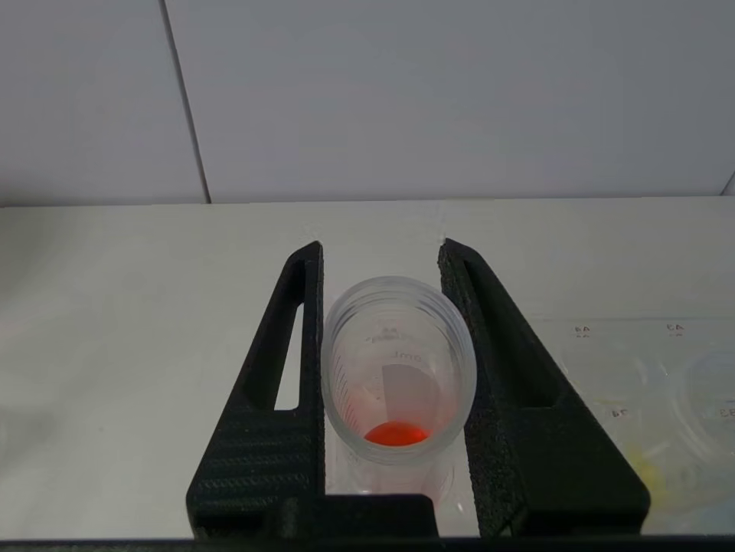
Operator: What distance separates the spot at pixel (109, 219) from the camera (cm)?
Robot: 36.8 centimeters.
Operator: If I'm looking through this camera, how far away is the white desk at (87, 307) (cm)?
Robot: 30.4 centimeters.
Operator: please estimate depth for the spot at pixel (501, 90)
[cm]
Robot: 32.7 centimeters.
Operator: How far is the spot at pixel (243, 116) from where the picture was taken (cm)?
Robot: 33.7 centimeters.
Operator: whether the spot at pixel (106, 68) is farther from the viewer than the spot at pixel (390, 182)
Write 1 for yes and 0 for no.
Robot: 0
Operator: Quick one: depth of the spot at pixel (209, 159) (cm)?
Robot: 35.8 centimeters.
